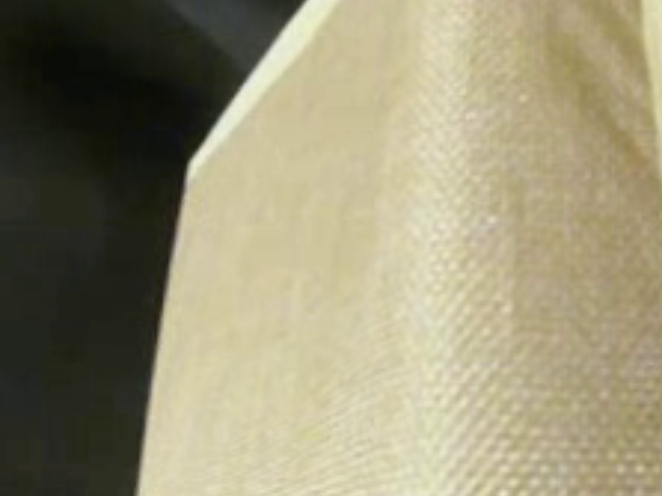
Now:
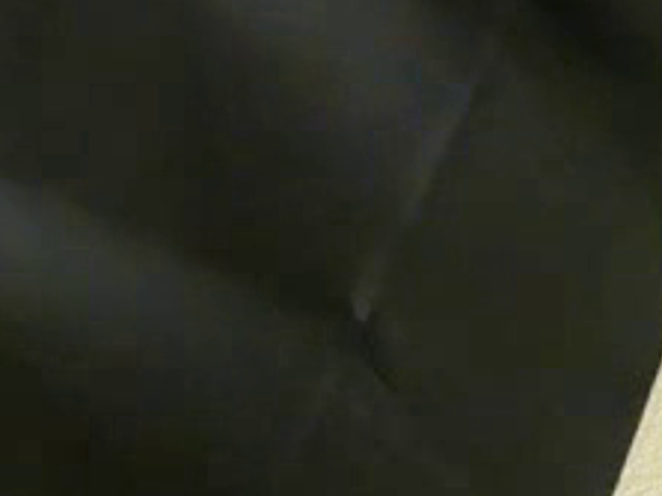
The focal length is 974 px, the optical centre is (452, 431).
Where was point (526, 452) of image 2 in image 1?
[7, 410]
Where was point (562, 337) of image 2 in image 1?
[17, 308]
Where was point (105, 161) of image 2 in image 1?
out of view
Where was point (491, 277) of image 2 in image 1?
out of view
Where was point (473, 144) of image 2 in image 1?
out of view
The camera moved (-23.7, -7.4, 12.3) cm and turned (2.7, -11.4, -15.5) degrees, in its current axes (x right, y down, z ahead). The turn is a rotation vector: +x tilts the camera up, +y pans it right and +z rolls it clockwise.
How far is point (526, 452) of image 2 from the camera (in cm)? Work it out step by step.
In image 1: (7, 410)
Lens distortion: too large to triangulate
Depth by eye ≈ 63.7 cm
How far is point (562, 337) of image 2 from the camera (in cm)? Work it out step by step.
In image 1: (17, 308)
Lens distortion: too large to triangulate
Depth by eye ≈ 65.8 cm
